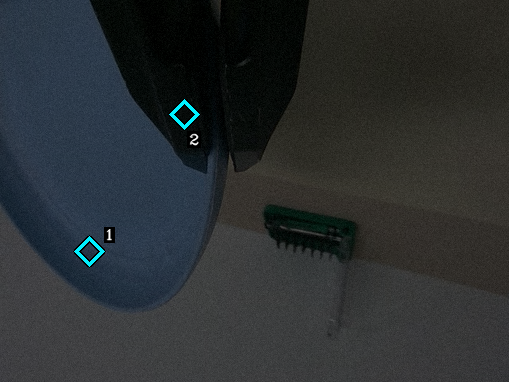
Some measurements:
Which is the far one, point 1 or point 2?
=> point 1
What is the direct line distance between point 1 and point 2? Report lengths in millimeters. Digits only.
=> 153
